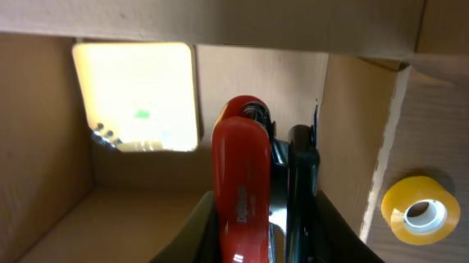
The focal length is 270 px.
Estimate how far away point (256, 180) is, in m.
0.07
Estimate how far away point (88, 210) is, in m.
0.20
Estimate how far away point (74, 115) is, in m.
0.19
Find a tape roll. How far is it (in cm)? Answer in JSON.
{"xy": [420, 229], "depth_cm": 22.1}
